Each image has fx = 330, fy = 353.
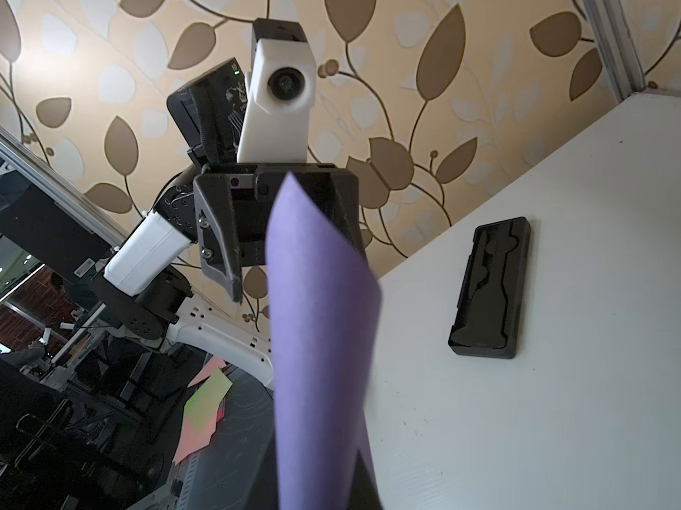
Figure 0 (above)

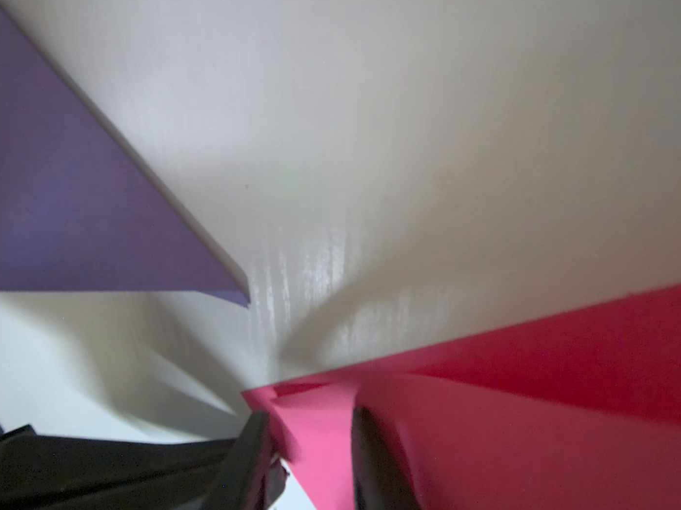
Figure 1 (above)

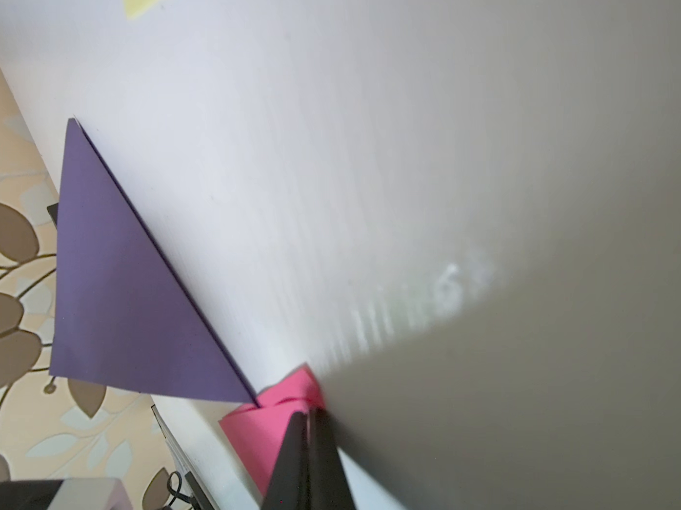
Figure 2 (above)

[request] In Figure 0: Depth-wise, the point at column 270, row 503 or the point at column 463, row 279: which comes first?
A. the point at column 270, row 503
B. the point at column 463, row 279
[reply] A
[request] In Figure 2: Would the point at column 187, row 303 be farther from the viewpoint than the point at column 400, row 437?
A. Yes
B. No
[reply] A
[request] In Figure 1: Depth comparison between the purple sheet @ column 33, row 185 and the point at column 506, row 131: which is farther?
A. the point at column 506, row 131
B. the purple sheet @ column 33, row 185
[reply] B
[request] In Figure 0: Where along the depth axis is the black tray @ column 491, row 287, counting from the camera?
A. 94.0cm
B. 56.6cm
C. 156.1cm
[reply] B
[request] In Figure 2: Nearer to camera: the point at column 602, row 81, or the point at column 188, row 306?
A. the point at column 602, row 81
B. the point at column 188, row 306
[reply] A
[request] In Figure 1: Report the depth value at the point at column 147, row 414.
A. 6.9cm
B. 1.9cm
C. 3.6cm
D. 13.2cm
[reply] D
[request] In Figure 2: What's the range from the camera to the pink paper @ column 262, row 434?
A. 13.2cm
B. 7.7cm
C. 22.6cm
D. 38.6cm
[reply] A
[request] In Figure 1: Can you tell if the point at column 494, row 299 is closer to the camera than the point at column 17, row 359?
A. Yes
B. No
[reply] A
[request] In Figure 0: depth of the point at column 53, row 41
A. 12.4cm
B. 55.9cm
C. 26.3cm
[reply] B
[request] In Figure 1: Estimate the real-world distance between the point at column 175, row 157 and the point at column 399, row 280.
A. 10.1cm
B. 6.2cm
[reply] B
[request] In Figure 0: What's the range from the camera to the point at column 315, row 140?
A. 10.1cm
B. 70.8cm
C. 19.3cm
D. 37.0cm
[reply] B
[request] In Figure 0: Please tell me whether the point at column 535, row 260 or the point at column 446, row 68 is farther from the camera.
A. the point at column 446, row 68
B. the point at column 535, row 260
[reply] A
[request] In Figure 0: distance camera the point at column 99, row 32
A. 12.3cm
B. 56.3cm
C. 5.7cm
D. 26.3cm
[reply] B
